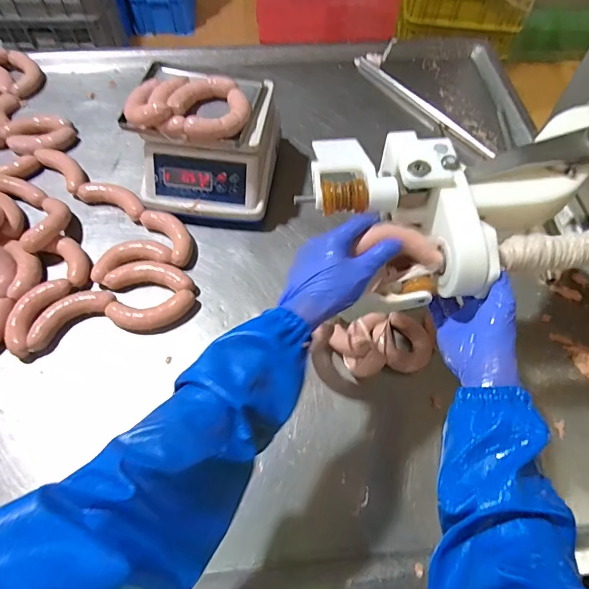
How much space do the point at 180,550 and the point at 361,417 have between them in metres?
0.363

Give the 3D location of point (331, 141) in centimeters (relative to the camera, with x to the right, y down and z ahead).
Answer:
(4.7, -19.5, 55.3)

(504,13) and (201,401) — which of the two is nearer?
(201,401)

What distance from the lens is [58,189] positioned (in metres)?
0.849

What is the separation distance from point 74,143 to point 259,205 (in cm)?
44.7

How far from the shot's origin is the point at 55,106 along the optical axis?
3.154ft

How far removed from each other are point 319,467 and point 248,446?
0.275 m

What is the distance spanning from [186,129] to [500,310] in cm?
53.2

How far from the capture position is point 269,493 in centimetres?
58.7

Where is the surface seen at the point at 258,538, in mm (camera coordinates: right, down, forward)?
(-47, 316, 560)

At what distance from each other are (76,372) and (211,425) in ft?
1.476

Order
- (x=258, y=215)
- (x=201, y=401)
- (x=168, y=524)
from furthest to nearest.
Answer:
1. (x=258, y=215)
2. (x=201, y=401)
3. (x=168, y=524)

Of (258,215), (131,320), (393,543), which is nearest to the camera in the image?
(393,543)

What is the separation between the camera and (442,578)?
1.148 feet

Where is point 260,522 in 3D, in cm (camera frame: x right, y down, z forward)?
(-4.5, 30.1, 56.9)

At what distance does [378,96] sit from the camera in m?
1.024

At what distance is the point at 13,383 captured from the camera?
669 millimetres

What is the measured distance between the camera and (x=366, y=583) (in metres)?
0.528

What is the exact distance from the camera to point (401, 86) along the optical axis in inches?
41.08

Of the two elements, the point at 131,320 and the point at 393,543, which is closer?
the point at 393,543

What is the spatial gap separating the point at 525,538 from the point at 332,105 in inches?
36.74

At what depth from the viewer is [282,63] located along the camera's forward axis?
105.4 centimetres

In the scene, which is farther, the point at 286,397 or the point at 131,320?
the point at 131,320
